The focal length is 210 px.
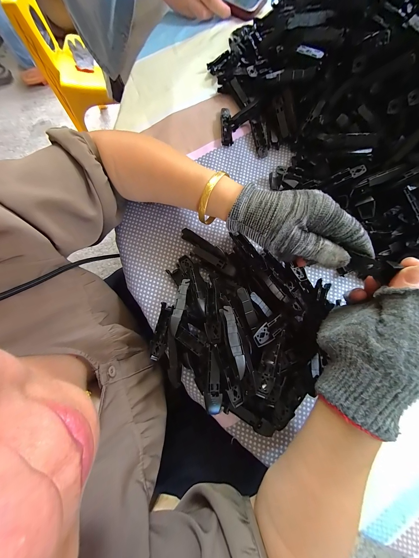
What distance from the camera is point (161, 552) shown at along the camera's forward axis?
17.1cm

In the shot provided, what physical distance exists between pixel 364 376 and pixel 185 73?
490 mm

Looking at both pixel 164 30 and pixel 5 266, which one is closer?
pixel 5 266

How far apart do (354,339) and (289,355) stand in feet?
0.26

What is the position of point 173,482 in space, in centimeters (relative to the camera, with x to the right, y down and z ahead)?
(-5.2, 29.4, 30.0)

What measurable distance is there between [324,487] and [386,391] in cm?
9.9

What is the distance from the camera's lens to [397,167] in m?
0.26

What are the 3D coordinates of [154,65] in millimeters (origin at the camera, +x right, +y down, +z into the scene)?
(-93, -361, 351)

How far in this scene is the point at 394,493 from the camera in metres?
0.23

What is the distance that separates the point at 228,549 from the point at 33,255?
12.10 inches

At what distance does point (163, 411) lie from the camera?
0.28 m

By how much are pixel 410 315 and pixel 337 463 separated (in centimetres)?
13.3

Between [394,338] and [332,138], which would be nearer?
[394,338]

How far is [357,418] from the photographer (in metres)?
0.16

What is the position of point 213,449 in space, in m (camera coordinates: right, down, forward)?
(0.005, 0.256, 0.312)

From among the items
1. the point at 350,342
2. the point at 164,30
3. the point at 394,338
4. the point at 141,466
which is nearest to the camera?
the point at 394,338

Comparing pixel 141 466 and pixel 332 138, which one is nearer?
pixel 141 466

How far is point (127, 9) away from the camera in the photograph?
0.53m

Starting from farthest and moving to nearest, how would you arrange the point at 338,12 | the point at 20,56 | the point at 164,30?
the point at 20,56, the point at 164,30, the point at 338,12

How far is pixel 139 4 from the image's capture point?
0.52 metres

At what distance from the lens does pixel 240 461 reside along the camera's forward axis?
286mm

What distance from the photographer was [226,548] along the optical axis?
0.18 m

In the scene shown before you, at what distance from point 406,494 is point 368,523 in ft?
0.17
